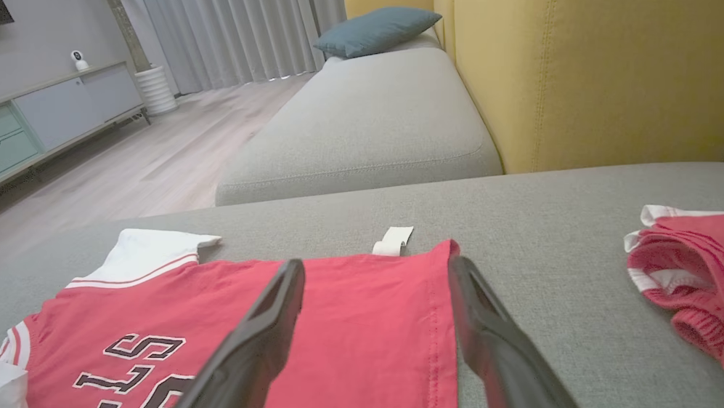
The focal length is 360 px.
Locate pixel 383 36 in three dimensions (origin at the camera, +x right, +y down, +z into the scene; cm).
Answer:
(9.1, -71.0, 160.0)

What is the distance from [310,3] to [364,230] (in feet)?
11.850

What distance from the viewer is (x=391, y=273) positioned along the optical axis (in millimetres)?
297

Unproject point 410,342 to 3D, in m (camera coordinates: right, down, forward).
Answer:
(0.033, 0.093, 0.232)

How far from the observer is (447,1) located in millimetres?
1526

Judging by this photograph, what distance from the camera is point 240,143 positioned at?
206.4 centimetres

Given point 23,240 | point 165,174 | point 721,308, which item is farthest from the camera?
point 165,174

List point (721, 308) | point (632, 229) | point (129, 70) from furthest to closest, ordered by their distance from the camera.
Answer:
point (129, 70), point (632, 229), point (721, 308)

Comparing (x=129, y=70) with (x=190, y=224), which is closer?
(x=190, y=224)

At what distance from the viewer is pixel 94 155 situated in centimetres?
250.9

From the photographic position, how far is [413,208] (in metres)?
0.403

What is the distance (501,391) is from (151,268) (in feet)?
1.339

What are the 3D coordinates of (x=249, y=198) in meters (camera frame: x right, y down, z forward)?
(-0.211, -0.008, 0.683)

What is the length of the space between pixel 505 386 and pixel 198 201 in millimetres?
1581

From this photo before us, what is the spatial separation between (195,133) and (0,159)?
1006 mm

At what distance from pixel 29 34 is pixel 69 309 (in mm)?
3112

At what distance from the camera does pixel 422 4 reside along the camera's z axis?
2.535 metres

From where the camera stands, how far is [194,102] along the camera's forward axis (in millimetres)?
3487

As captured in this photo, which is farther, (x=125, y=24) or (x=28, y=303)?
(x=125, y=24)

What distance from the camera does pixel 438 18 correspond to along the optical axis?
1.652m

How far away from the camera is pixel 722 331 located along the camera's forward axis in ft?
0.598

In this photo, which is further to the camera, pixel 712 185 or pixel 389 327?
pixel 712 185

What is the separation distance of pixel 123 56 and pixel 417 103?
3.391m
